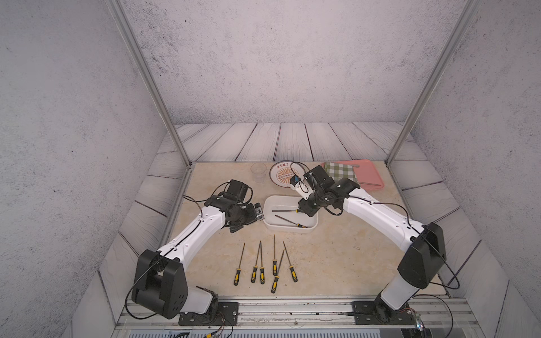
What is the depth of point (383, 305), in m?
0.653
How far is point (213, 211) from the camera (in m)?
0.572
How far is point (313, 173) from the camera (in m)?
0.647
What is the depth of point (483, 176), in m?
0.704
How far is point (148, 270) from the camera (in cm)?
42.2
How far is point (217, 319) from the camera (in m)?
0.730
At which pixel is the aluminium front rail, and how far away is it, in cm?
(309, 314), 75.9 cm
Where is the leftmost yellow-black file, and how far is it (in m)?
(237, 278), 0.822 m
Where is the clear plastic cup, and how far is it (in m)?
(258, 170), 1.149 m
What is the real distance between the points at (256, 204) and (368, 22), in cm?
77.2
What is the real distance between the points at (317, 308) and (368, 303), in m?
0.183
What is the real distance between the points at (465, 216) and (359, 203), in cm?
53.5
